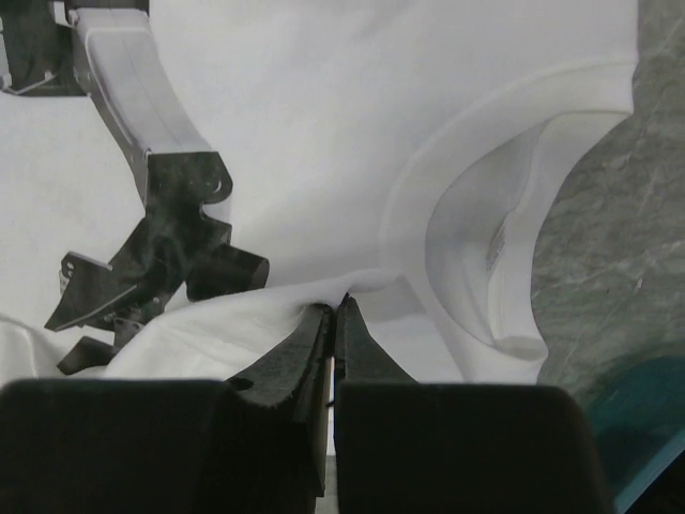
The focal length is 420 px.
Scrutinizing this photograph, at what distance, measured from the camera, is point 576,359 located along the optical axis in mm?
281

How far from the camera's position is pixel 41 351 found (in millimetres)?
230

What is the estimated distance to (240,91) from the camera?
0.663 feet

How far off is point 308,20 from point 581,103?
150 mm

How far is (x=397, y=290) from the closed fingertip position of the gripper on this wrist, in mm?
94

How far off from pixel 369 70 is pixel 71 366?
230 mm

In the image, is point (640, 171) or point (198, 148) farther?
point (640, 171)

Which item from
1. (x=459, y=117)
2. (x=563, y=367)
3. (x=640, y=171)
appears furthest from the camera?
(x=563, y=367)

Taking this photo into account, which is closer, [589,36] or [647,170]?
[589,36]

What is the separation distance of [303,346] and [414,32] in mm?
173

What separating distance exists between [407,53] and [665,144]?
0.527 ft

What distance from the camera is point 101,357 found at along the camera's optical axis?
0.774 feet

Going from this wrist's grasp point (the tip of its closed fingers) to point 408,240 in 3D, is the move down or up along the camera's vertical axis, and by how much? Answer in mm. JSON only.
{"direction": "up", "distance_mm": 27}

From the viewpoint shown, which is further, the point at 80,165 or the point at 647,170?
the point at 647,170

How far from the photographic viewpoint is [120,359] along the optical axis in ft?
0.727

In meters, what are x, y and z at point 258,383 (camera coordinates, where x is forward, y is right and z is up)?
(0.074, -0.016, -0.023)

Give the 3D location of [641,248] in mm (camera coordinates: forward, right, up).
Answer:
(260, 181, 4)

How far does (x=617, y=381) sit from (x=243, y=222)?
10.49 inches

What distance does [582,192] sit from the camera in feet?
0.795

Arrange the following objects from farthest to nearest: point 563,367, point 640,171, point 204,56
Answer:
1. point 563,367
2. point 640,171
3. point 204,56

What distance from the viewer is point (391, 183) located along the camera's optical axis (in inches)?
8.90

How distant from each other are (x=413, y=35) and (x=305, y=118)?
6.6 cm

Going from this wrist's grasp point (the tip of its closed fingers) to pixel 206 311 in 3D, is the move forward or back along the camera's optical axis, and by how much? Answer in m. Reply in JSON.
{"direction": "forward", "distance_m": 0.063}

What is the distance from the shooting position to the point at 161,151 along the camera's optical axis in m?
0.206

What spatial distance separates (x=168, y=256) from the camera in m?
0.222

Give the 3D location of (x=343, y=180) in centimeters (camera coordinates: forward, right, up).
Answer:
(22.2, -0.4, 3.9)

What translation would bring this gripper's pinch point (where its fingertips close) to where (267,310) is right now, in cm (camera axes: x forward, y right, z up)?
(5.5, -3.5, -0.8)
